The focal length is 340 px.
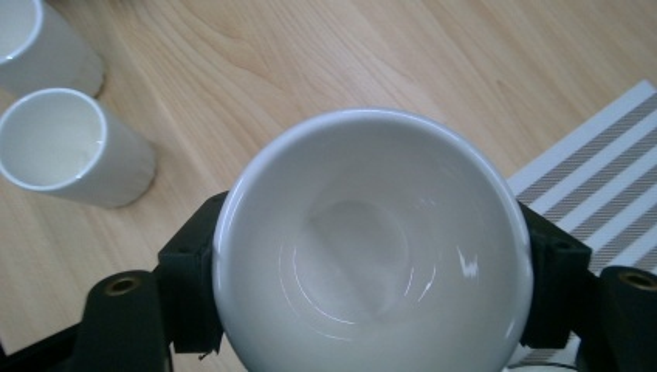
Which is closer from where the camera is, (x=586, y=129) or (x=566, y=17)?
(x=586, y=129)

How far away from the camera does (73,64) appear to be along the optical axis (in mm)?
235

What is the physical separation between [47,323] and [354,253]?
0.823 ft

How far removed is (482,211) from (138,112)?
0.273 meters

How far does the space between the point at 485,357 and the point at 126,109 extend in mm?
293

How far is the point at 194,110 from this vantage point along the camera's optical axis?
26.9 cm

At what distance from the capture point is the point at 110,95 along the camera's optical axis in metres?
0.269

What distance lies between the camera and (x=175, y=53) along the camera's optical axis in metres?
0.280

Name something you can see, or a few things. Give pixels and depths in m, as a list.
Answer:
- empty bowl (372,248): 0.099 m

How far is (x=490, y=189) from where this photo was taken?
76 mm

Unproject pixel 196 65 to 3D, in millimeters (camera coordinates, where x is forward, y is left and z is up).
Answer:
(278, 109, 99)

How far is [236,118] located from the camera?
269 millimetres

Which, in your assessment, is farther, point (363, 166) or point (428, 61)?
point (428, 61)

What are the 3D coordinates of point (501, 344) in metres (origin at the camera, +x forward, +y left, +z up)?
(0.070, -0.036, -0.033)

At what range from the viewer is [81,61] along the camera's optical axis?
242mm

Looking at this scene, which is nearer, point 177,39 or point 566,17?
point 177,39

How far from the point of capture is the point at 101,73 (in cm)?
26.4

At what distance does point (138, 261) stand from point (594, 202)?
351 millimetres
